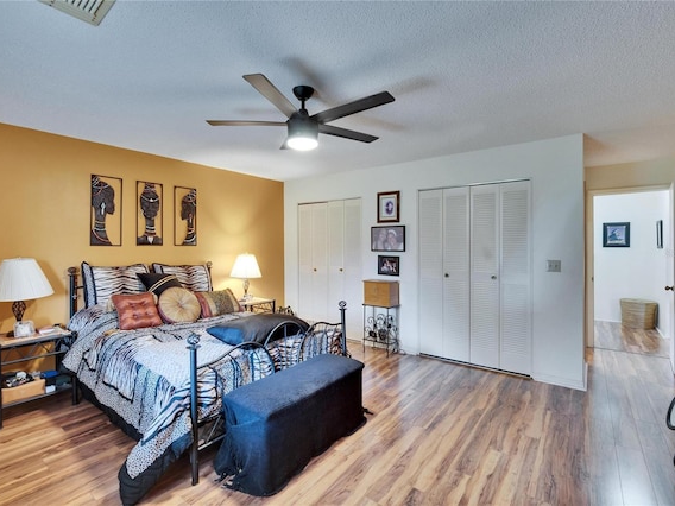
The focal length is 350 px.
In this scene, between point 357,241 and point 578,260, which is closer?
point 578,260

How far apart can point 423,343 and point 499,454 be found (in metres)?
2.04

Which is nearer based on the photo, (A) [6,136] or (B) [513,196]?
(A) [6,136]

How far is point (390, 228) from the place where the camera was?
4.57 m

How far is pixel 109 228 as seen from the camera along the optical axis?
11.6 feet

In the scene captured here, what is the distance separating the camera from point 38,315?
3.07 meters

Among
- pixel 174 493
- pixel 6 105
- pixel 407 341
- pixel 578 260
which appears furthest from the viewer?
pixel 407 341

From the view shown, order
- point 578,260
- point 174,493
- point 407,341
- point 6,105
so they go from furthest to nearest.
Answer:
point 407,341
point 578,260
point 6,105
point 174,493

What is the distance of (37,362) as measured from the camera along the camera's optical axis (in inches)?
121

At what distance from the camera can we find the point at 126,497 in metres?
1.76

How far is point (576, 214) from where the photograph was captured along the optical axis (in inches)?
133

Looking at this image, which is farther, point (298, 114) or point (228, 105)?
point (228, 105)

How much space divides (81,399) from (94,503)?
60.6 inches

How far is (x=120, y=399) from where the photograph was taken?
91.5 inches

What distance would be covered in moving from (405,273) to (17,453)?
389 cm

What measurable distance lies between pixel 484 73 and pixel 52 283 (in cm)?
392

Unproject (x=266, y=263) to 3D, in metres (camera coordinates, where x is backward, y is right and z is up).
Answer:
(-5.33, -1.09, -0.16)

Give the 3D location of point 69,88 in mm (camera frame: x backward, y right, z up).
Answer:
(-2260, -1778, 1090)

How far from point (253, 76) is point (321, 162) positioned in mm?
2743

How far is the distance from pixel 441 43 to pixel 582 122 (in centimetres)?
192

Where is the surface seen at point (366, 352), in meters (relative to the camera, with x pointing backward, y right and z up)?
(-4.54, 0.37, -1.29)

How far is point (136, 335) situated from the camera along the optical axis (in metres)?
2.64

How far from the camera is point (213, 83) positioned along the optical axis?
223cm
